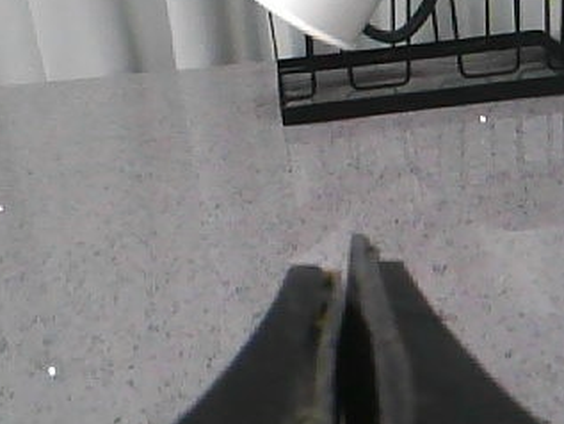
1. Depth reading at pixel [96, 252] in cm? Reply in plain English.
The distance from the camera to pixel [96, 252] is 48.1 centimetres.
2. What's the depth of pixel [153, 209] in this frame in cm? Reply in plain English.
The camera is separated from pixel [153, 209] by 52.2 centimetres.
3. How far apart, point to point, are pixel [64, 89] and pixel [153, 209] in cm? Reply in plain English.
Pixel [64, 89] and pixel [153, 209] are 29.3 centimetres apart.
